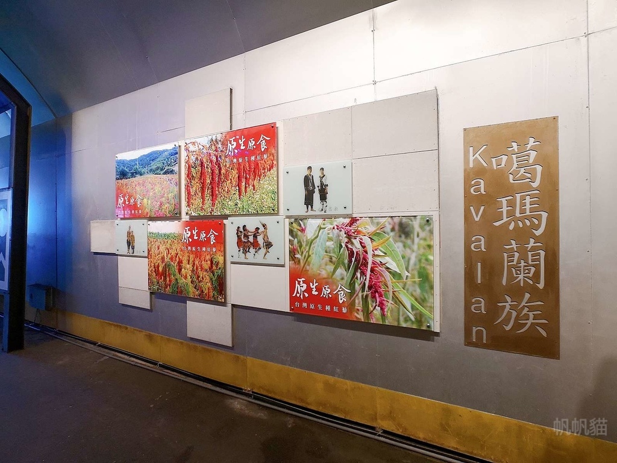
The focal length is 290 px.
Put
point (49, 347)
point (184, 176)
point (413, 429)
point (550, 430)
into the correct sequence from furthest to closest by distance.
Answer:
point (49, 347) > point (184, 176) > point (413, 429) > point (550, 430)

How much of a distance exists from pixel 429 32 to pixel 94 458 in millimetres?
3938

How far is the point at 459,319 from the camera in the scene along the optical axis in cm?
201

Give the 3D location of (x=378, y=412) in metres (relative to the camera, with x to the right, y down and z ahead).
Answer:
(0.55, 1.43, 2.26)

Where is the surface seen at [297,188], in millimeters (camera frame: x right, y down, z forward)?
(-98, -379, 2510)

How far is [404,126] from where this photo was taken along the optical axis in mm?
2121

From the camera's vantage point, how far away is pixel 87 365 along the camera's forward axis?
11.6 ft

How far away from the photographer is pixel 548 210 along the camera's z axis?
1.78m

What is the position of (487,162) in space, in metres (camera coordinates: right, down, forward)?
(1.20, -0.46, 1.92)

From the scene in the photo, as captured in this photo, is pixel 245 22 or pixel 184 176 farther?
pixel 184 176

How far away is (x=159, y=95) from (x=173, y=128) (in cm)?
50

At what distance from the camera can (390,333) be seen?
2221 mm

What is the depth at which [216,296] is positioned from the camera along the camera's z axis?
2.96m

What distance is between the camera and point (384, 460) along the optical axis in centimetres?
200

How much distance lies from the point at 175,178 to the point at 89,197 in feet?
6.45

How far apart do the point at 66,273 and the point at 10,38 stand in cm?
342

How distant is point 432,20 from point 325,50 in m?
0.84

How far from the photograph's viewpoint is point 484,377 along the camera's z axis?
1953mm

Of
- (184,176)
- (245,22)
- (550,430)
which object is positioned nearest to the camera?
(550,430)

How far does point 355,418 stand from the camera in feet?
7.68

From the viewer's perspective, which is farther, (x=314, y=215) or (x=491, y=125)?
(x=314, y=215)

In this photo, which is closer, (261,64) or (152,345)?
(261,64)

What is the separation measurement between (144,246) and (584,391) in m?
4.17
